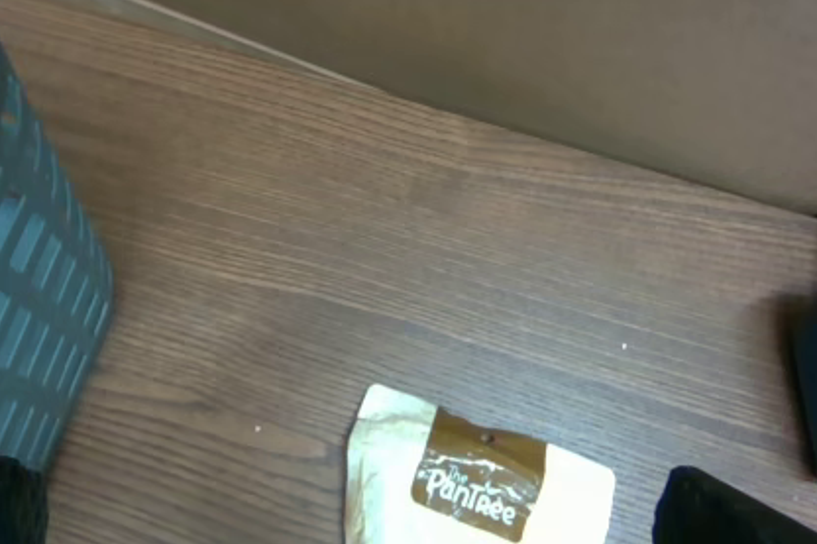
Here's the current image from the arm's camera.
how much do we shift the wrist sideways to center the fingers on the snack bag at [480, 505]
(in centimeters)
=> Something like 7.7 centimetres right.
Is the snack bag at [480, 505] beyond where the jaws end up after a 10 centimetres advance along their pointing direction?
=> Yes
